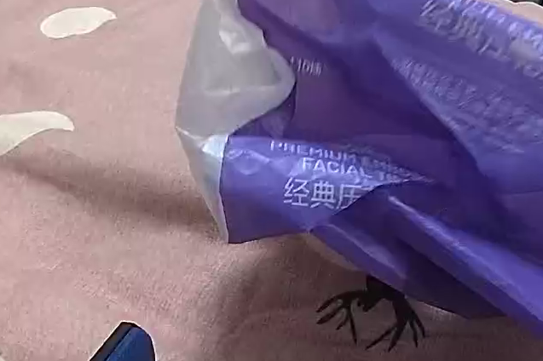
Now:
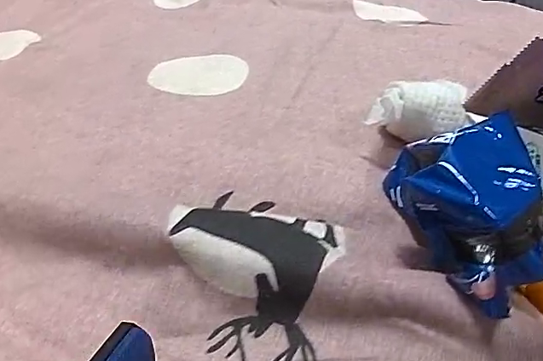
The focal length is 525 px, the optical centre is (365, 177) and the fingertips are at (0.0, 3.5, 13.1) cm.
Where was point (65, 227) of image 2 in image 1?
[169, 195]
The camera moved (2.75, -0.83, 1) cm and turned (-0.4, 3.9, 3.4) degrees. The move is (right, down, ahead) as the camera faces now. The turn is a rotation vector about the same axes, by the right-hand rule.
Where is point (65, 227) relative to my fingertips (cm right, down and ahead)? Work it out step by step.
Same point in image 1: (169, 195)
Lens distortion: too large to triangulate
Depth ≈ 18.9 cm
Right of the camera ≈ -12.3 cm
Down from the camera ≈ 2.1 cm
Offset = (right, down, depth) − fingertips = (-12.3, 2.1, 18.9) − (0.0, 3.5, 13.1) = (-12.3, -1.4, 5.8) cm
Between the fingers? no
